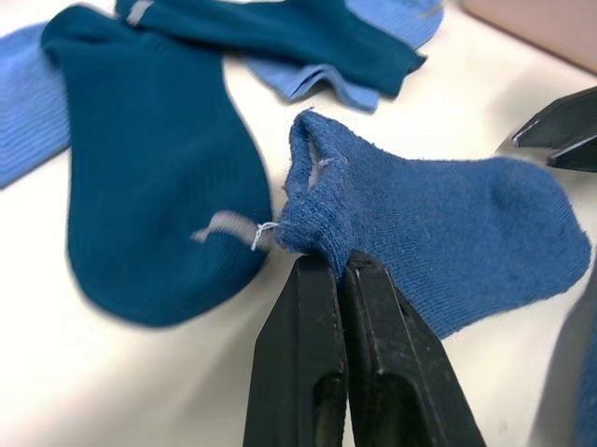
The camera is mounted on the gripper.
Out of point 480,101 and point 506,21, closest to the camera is point 480,101.
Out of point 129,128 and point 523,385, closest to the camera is point 523,385.
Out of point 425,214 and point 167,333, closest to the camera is point 167,333.
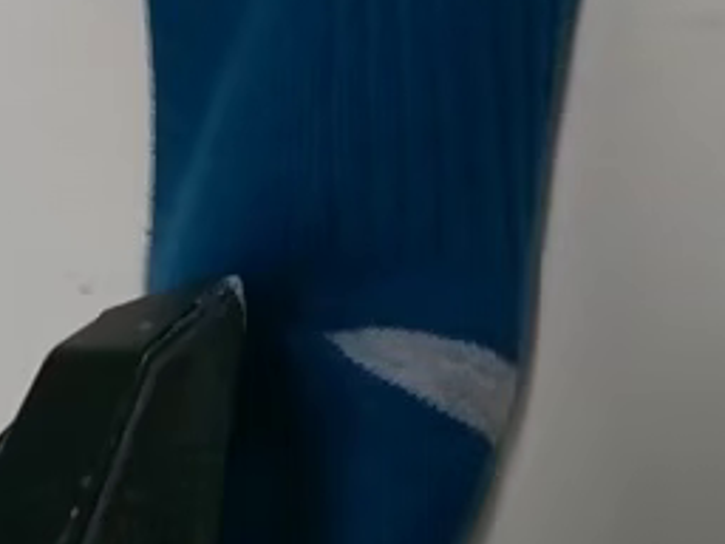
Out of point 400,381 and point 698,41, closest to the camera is point 400,381.
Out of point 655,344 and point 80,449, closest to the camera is point 80,449.
